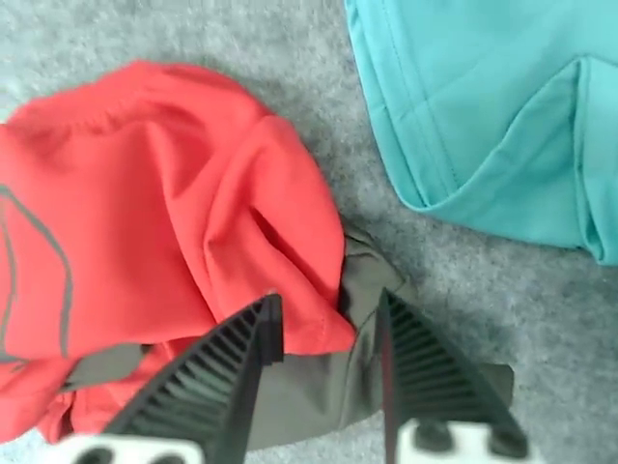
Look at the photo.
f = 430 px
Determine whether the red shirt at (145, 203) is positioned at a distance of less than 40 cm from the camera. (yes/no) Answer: Yes.
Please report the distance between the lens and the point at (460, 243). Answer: 20.1 cm.
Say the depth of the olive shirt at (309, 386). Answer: 19.6 cm.
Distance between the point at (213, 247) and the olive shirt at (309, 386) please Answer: 7.7 cm.
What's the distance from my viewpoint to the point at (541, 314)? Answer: 19.9 cm.
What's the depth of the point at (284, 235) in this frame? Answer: 18.1 cm.
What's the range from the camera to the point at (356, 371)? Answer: 18.6 cm.
